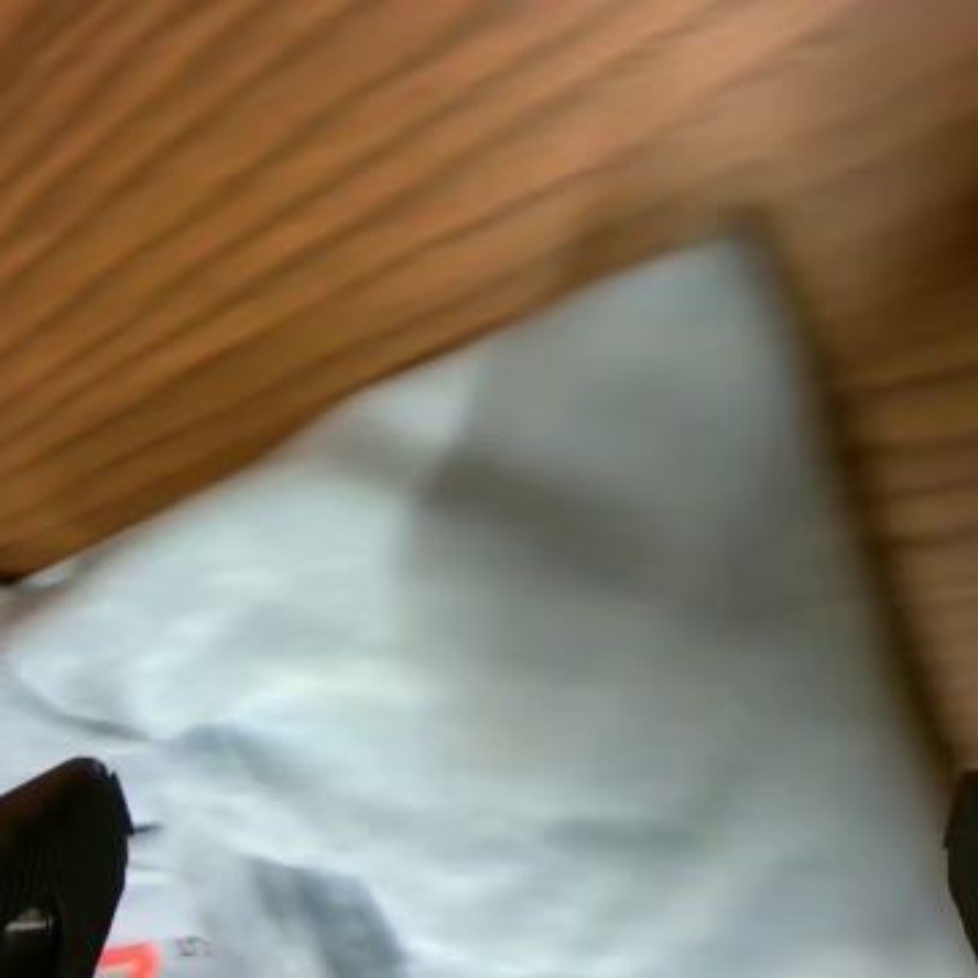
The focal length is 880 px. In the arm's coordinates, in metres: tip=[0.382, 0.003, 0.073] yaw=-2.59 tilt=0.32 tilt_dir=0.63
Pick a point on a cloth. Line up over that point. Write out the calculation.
Cloth: pixel (468, 675)
Going straight down, the gripper lands at: (649, 546)
Gap right in the picture ~ -0.032 m
Gap up in the picture ~ -0.032 m
Picture right, in the arm's axes = (cos(yaw), sin(yaw)) = (cos(-2.59), sin(-2.59)) = (-0.852, -0.524)
Picture up, in the arm's axes = (-sin(yaw), cos(yaw)) = (0.524, -0.852)
Move = gap right * picture right + gap up * picture up = -0.032 * (-0.852, -0.524) + (-0.032) * (0.524, -0.852) = (0.010, 0.044) m
New position = tip + move = (0.382, 0.003) + (0.010, 0.044) = (0.392, 0.047) m
Distance to move = sqrt(0.010**2 + 0.044**2) = 0.045 m
Lined up before the move (within 0.02 m)? 0.045 >= 0.02, so no
